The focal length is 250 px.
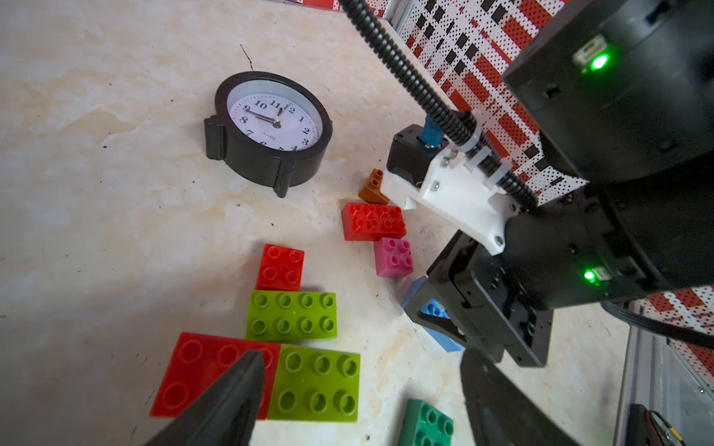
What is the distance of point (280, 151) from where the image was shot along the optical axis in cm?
21.5

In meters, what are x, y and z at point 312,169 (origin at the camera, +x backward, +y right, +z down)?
(-0.251, -0.048, -0.048)

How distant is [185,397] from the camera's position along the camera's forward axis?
0.110 metres

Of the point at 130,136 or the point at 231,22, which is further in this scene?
the point at 231,22

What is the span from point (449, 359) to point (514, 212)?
0.494 feet

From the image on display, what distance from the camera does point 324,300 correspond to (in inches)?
7.53

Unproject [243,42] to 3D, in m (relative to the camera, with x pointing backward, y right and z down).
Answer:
(-0.320, -0.149, -0.213)

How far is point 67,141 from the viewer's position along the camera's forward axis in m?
0.187

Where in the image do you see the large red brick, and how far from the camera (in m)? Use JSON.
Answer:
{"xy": [193, 367], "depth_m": 0.116}

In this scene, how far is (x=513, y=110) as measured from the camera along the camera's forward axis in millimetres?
498

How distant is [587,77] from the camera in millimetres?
80

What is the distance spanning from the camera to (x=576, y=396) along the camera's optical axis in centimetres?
28.9

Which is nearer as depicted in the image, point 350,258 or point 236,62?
point 350,258

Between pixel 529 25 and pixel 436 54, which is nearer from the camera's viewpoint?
pixel 529 25

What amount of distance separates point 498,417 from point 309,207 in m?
0.211

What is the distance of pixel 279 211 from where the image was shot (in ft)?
0.771

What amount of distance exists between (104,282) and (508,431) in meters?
0.225

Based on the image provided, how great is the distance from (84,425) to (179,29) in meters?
0.346
